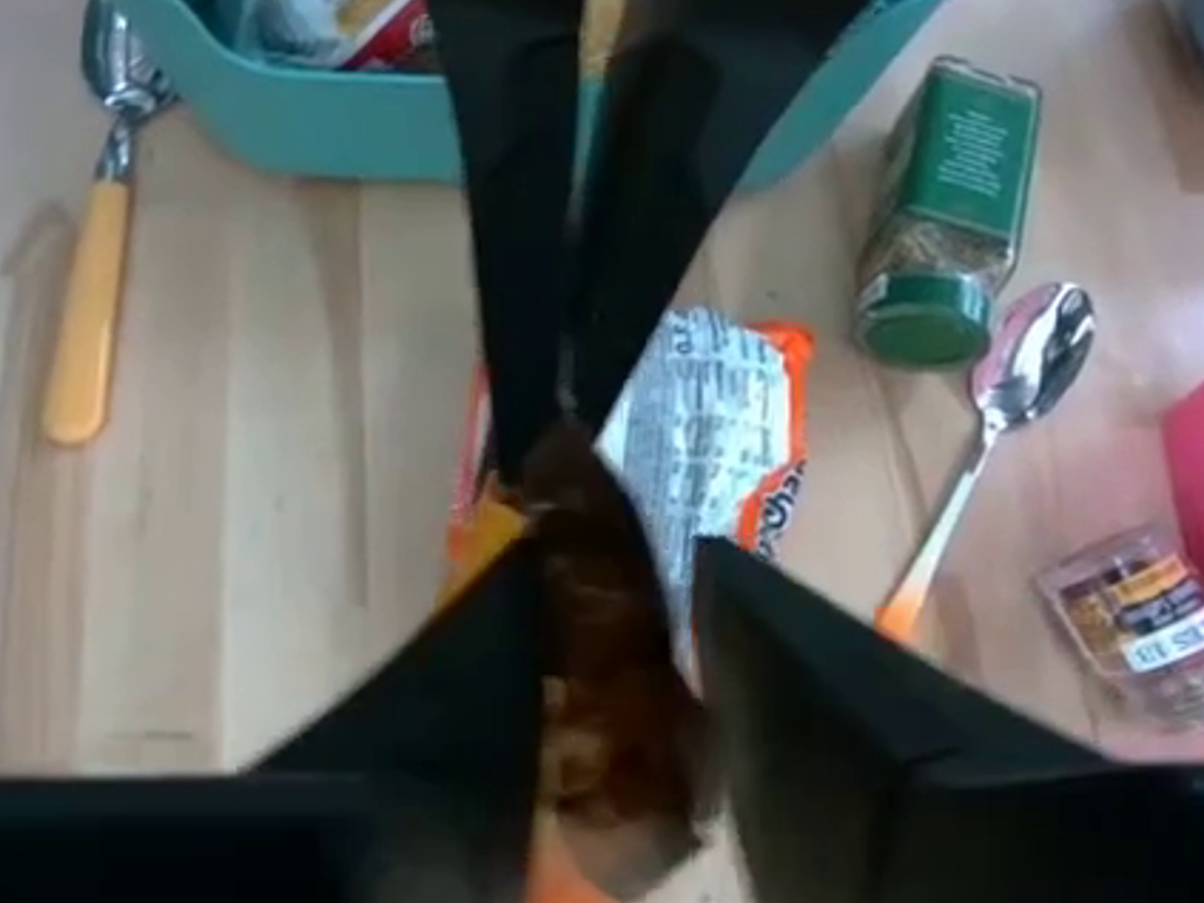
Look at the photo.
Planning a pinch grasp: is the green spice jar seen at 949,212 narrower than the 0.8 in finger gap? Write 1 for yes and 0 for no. 0
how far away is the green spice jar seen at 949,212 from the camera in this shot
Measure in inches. around 12.2 in
